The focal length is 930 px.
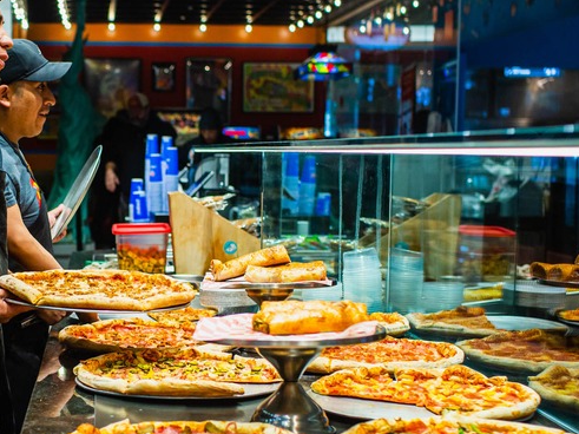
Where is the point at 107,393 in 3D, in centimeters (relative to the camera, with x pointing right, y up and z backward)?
(-45, -43, -227)

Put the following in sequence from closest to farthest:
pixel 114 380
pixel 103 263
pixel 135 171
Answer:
pixel 114 380
pixel 103 263
pixel 135 171

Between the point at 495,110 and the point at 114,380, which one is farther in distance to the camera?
the point at 495,110

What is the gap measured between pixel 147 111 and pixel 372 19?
587cm

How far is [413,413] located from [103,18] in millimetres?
16214

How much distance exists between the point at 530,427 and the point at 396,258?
157cm

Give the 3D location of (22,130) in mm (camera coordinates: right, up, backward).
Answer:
(-1074, 349, -3708)

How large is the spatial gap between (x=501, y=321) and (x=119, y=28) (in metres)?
16.3

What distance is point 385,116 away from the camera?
15.9m

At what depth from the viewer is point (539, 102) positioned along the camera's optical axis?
13619 mm

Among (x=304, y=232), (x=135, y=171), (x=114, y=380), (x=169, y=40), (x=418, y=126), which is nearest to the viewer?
(x=114, y=380)

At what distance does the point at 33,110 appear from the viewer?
12.2 feet

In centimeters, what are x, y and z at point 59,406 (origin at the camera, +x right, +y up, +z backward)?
(-55, -45, -219)

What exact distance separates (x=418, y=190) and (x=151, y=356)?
5.24ft

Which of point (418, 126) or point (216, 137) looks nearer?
point (216, 137)

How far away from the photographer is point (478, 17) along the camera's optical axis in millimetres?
12931

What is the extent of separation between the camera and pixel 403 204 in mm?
3572

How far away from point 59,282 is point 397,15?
12.1m

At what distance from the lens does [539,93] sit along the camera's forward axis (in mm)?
13618

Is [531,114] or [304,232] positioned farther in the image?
[531,114]

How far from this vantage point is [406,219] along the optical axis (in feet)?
11.6

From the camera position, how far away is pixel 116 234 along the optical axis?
13.9 ft

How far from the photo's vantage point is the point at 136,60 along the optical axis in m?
18.4
